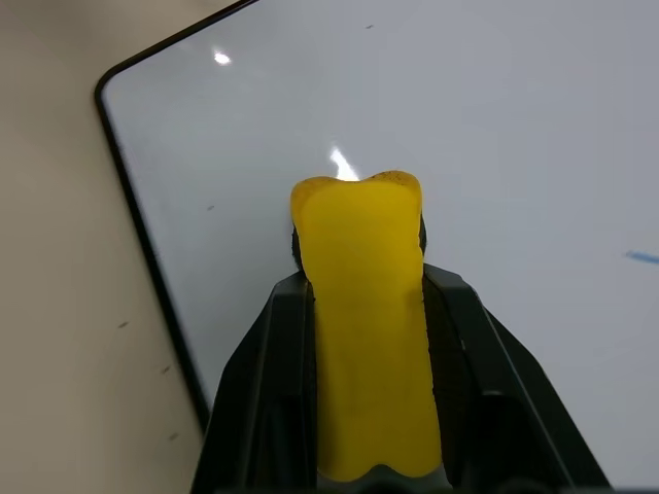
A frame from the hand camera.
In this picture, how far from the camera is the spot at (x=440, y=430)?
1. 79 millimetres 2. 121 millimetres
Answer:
1
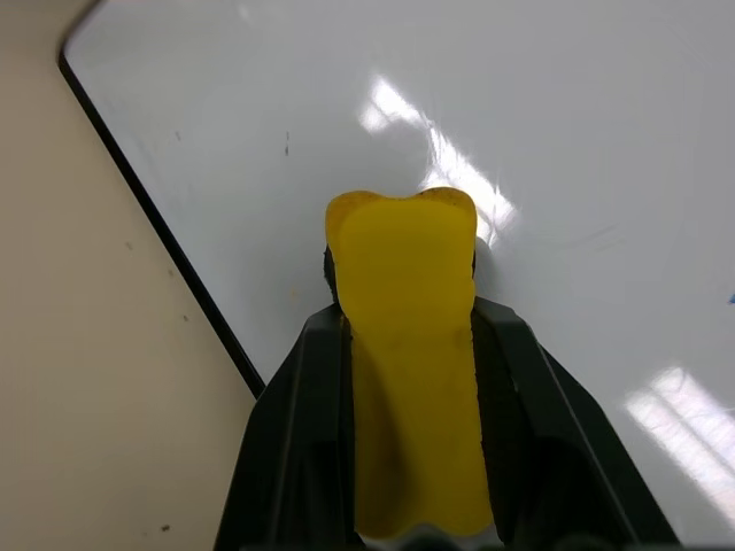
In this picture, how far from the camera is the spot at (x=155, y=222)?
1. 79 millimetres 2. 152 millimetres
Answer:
2
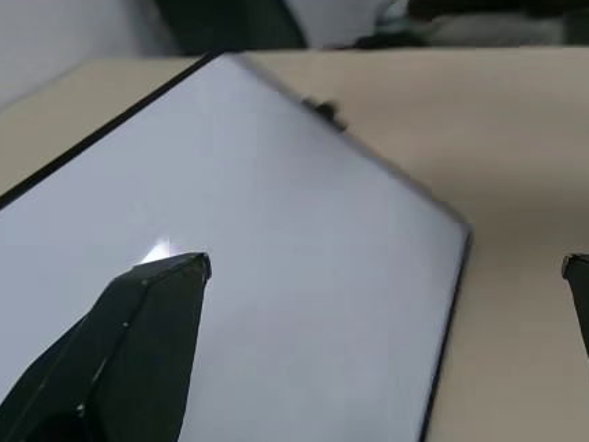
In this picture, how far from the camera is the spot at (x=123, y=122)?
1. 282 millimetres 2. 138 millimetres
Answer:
1
